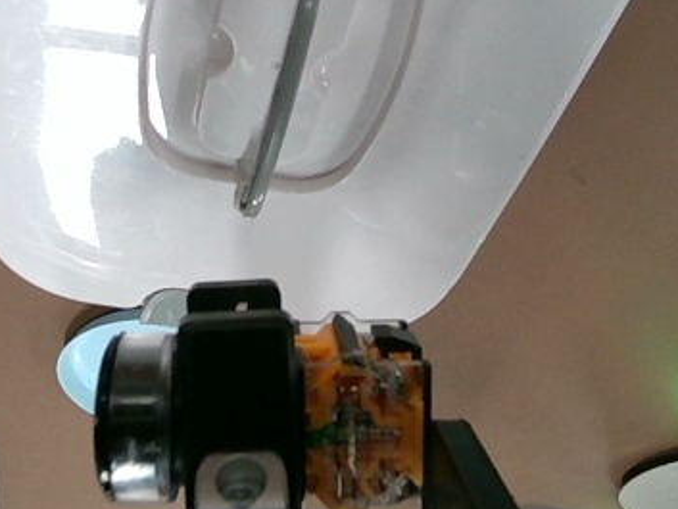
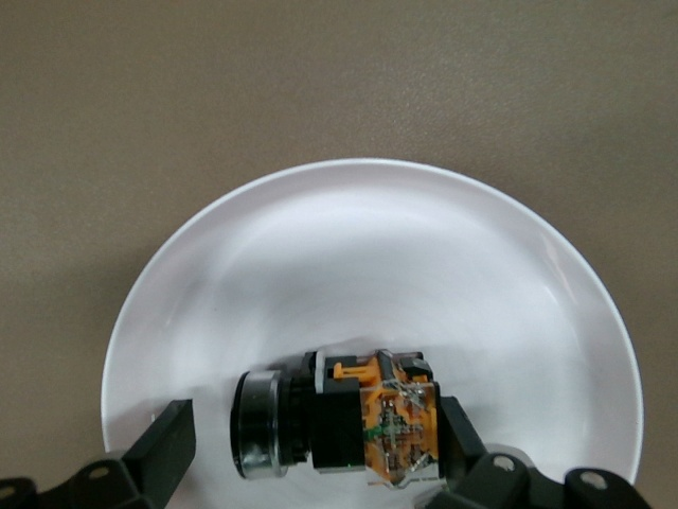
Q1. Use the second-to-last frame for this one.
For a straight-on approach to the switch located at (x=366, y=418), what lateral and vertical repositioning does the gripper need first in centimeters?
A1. 3.1 cm right, 1.3 cm up

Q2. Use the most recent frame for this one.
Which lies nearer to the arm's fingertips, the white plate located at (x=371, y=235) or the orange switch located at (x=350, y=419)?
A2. The orange switch

